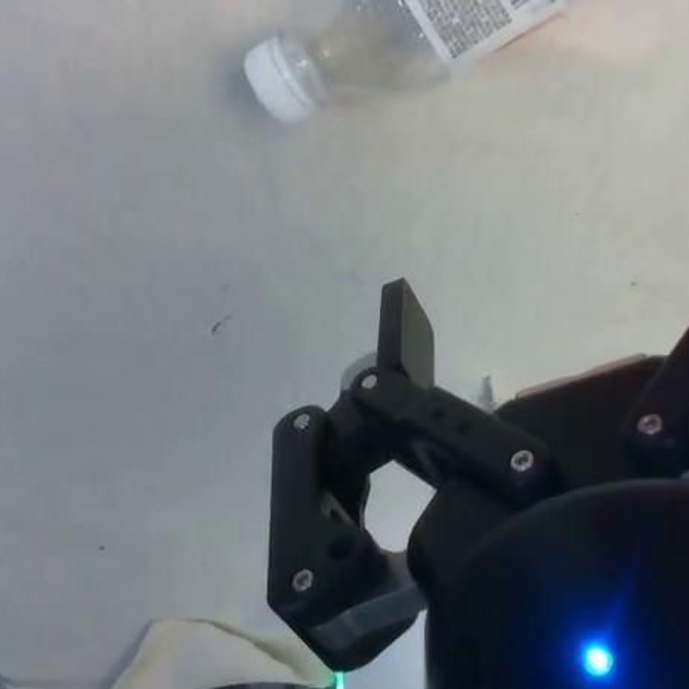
What's the grasp width for the white cap located at (284, 96)? In inches, please.
Answer: 0.7 inches.
what is distance between the bottle located at (386, 45) and the white cap located at (284, 96)
a) 0.7 inches
b) 2.4 inches
c) 0.4 inches
d) 1.3 inches
Answer: b
What's the depth of the bottle located at (386, 45) in this frame?
a) 15.5 inches
b) 33.7 inches
Answer: a
